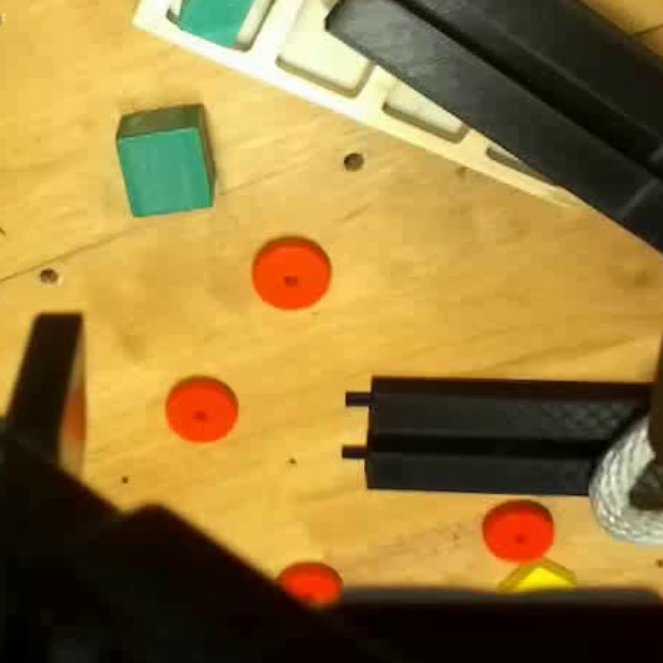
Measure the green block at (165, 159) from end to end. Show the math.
Physical size ≈ 4.6 cm
Edges: (157, 109), (174, 211)
Size in pixels = √((174 − 157)² + (211 − 109)²) = 103 px
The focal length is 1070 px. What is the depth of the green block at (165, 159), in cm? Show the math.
Distance = focal length × physical size ÷ size in pixels = 1070 × 4.6 ÷ 103 = 47.8 cm
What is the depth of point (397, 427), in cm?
55.5
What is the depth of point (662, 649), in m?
0.090
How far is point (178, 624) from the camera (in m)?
0.084
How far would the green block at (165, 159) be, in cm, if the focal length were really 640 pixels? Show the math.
Distance = focal length × physical size ÷ size in pixels = 640 × 4.6 ÷ 103 = 28.6 cm
